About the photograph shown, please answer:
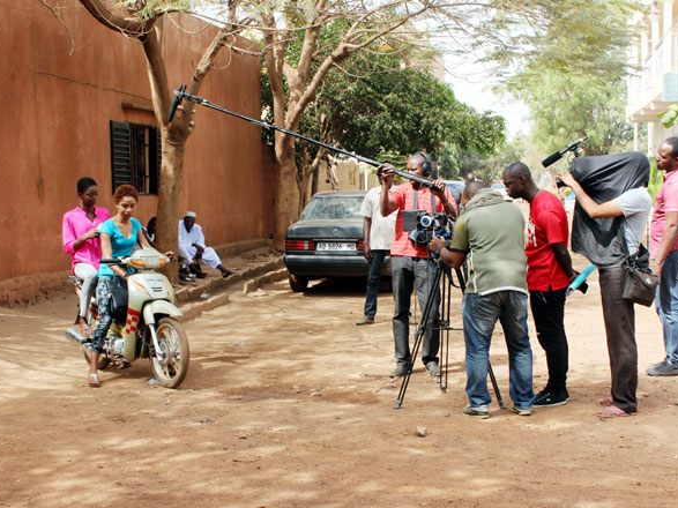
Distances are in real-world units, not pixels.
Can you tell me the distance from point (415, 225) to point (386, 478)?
7.84 ft

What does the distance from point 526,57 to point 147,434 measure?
10.7 meters

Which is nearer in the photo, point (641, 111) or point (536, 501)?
point (536, 501)

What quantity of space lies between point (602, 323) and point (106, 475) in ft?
21.2

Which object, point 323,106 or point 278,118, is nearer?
point 278,118

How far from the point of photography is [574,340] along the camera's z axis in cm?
816

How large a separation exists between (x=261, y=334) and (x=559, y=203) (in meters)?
4.55

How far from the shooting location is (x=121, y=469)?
4.33 m

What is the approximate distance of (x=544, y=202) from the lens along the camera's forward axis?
5438 millimetres

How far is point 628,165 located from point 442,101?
16.9 m

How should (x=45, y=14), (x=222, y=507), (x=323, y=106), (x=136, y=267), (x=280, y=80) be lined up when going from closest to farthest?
1. (x=222, y=507)
2. (x=136, y=267)
3. (x=45, y=14)
4. (x=280, y=80)
5. (x=323, y=106)

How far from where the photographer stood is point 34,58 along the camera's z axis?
10.2m

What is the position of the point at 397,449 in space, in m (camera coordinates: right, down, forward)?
(0.35, 1.15, 4.62)

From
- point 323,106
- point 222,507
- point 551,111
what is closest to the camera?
point 222,507

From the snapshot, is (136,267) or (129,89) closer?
(136,267)

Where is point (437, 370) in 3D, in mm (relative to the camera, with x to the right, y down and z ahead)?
(823, 973, 6611)

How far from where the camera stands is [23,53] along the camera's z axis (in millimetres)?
10017

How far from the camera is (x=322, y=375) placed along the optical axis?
6810 mm

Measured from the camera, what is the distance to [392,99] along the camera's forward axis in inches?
807

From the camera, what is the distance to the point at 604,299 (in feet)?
17.5

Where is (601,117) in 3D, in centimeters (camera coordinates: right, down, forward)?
(1793, -936, 5383)

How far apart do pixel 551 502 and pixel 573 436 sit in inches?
48.9

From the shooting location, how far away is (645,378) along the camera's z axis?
250 inches
